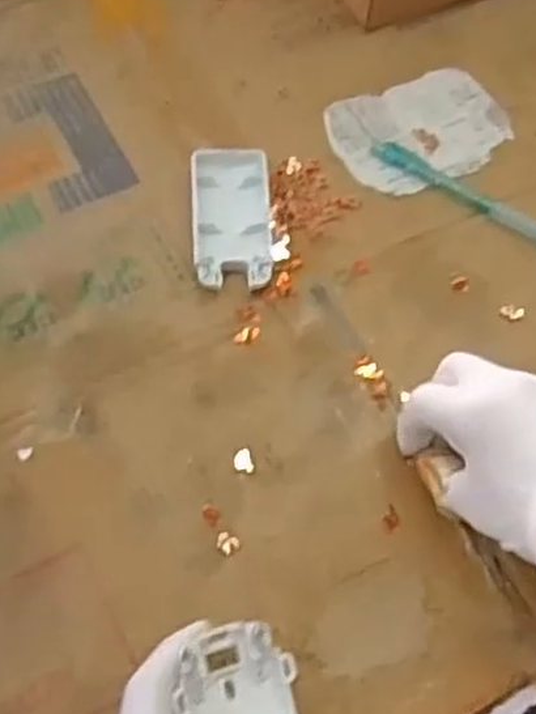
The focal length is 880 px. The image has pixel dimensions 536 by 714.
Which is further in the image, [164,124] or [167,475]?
[164,124]

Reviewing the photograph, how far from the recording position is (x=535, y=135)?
1.867 feet

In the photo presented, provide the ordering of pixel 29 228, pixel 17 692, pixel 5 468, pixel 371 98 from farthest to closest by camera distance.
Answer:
pixel 371 98, pixel 29 228, pixel 5 468, pixel 17 692

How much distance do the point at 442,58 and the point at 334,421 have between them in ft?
0.923

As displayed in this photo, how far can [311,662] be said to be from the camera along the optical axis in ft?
1.381

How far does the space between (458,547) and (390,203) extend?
0.210m

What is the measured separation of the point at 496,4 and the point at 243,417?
1.197ft

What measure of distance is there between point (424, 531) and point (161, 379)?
0.159 meters

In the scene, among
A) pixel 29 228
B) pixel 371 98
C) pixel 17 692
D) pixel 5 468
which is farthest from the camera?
pixel 371 98

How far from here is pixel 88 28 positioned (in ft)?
1.917

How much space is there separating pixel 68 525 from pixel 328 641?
140 millimetres

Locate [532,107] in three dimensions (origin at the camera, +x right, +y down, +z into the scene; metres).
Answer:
(0.175, -0.164, 0.580)

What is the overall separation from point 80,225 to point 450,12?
1.013 ft

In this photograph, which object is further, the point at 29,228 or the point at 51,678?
the point at 29,228

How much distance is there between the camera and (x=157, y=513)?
445 millimetres

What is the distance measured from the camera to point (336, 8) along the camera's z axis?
61.4 cm

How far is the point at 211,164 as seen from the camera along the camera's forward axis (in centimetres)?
53.1

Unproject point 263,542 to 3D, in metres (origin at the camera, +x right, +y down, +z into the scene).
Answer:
(-0.002, 0.093, 0.443)

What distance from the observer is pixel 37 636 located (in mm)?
416

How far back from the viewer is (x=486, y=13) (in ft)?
2.030

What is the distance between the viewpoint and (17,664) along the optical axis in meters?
0.409

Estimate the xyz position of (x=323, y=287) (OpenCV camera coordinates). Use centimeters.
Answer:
(3.2, -4.0, 50.7)

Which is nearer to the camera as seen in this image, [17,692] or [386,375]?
[17,692]
